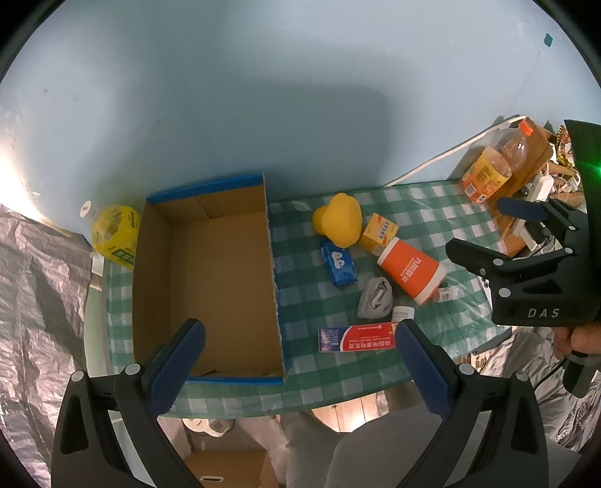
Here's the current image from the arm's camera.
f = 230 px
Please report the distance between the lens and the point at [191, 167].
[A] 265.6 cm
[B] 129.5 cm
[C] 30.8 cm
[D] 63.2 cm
[C]

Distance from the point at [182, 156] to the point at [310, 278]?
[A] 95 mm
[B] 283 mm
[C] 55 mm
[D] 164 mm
[B]

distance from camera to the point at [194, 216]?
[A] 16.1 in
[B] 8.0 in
[A]

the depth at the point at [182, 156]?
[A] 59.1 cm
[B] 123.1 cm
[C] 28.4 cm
[C]

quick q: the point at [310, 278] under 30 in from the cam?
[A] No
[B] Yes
[B]

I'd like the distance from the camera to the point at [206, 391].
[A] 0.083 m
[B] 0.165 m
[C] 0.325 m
[C]

